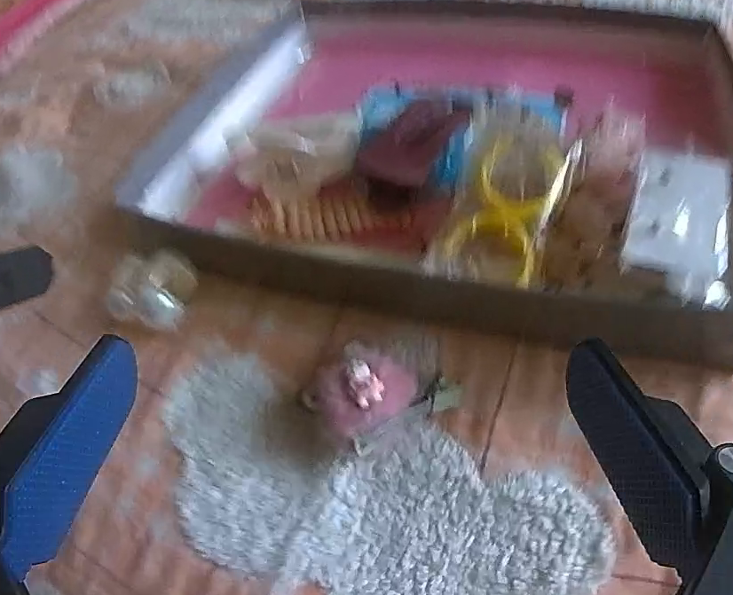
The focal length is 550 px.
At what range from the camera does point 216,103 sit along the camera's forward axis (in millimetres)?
307

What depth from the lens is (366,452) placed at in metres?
0.201

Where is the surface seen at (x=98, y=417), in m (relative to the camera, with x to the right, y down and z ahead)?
(-0.051, 0.025, 0.096)

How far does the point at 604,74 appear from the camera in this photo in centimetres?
29.2

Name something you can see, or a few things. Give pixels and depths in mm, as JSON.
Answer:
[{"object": "white card", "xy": [681, 207], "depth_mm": 183}, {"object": "dark red pouch", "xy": [414, 141], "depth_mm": 233}]

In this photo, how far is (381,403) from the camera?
0.187 m

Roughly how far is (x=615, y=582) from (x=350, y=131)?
23.1 cm

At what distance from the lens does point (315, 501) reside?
0.632 ft

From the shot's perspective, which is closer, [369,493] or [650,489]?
[650,489]

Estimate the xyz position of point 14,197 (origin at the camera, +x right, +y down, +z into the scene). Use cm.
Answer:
(-25.2, -6.1, 32.8)

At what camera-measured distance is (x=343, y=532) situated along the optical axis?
0.606 ft

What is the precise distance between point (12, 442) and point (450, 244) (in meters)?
0.168

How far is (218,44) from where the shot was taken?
16.03 inches

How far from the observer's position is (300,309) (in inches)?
9.37

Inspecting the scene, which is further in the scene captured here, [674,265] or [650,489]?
[674,265]

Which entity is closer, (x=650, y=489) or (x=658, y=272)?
(x=650, y=489)

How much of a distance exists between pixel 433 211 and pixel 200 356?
4.74 inches
